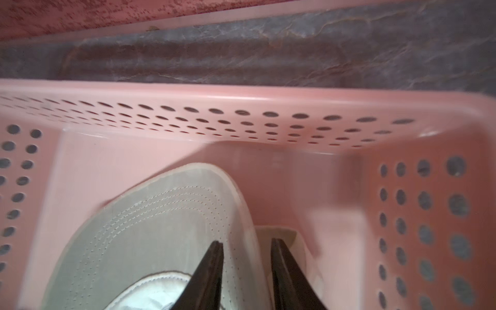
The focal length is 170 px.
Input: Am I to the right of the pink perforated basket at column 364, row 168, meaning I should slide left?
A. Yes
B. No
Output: B. No
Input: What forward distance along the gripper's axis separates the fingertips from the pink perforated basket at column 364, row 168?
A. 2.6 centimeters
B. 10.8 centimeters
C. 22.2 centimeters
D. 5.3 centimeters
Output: D. 5.3 centimeters
